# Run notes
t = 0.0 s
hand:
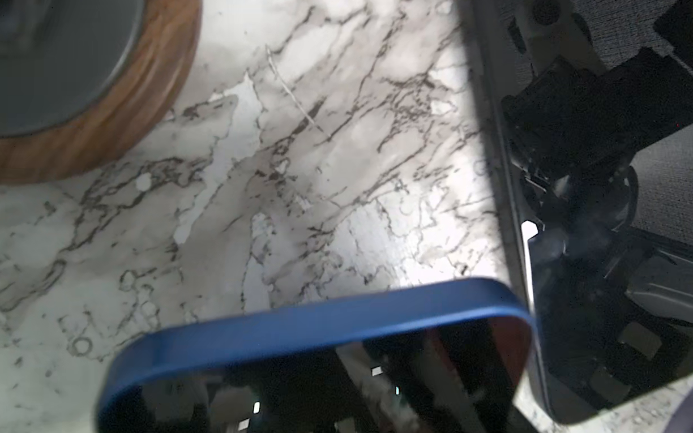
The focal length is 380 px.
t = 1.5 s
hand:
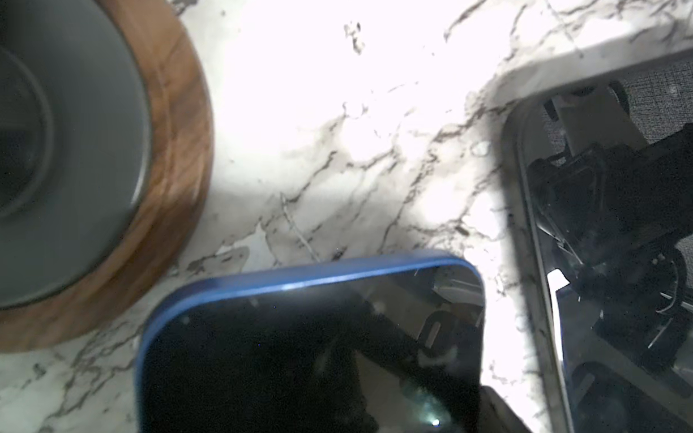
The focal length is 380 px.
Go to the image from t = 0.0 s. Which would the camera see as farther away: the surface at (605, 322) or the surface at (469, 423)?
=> surface at (605, 322)
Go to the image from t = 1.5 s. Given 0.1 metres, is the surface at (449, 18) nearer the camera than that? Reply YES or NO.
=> YES
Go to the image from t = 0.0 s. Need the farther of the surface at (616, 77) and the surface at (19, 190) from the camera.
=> surface at (616, 77)
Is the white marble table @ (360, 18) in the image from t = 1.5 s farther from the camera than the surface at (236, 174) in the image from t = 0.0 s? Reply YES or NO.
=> NO
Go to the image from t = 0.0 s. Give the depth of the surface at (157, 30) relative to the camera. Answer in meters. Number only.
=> 0.086
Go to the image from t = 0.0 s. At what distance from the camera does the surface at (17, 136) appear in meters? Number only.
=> 0.085
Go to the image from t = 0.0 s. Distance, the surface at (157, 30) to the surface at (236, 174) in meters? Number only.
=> 0.038
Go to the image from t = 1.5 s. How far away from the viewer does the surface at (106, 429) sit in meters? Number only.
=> 0.085
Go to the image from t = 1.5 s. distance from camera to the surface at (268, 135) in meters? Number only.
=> 0.081
